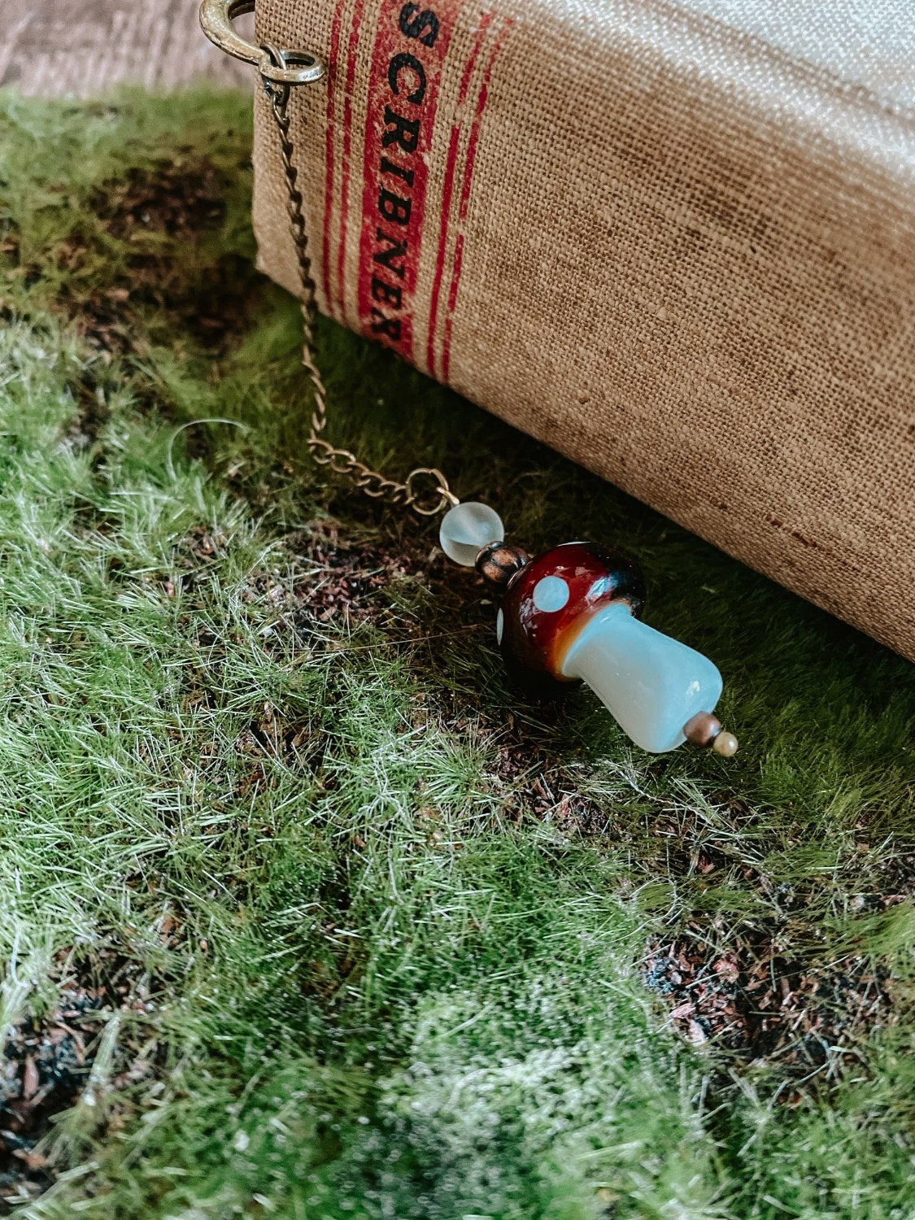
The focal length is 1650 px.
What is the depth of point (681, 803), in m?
0.166
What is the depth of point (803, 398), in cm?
15.6
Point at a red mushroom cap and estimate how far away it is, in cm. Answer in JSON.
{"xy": [564, 602], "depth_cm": 15.9}
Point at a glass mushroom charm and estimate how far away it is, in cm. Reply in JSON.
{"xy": [590, 632], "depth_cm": 16.0}
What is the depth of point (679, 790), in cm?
16.7
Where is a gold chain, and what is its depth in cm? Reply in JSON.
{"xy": [309, 314], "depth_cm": 18.7}
